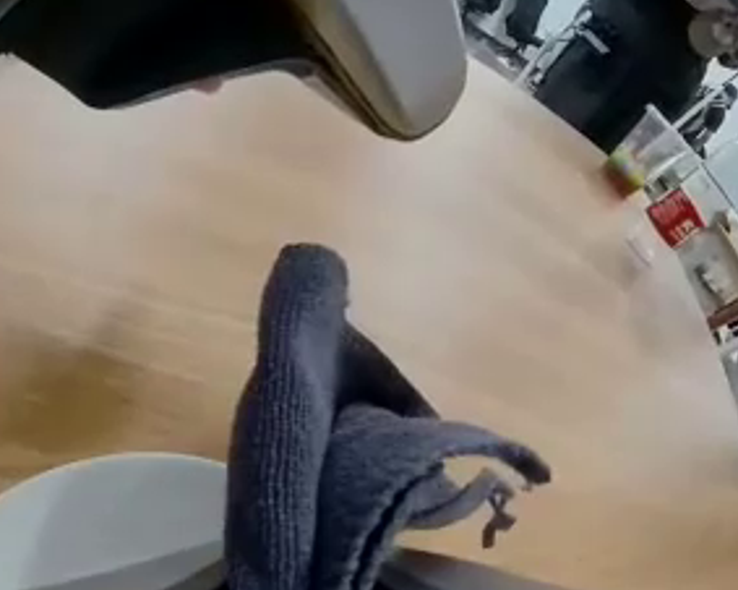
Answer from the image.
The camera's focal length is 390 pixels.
Point to a dark blue cloth, then give the depth in meters.
(x=329, y=468), 0.09 m
Where in the image do you see a white plate, and how far from the camera (in meters)?
(x=61, y=523), 0.07 m
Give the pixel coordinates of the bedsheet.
I don't see any bedsheet in this image.
Please tell me whether pixel (x=436, y=278) or pixel (x=355, y=465) is farther from the camera. Tell me briefly.
Pixel (x=436, y=278), by depth.
Depth-wise, pixel (x=254, y=580) or the wooden table @ (x=56, y=270): which comes first? Answer in a sentence.
Pixel (x=254, y=580) is in front.
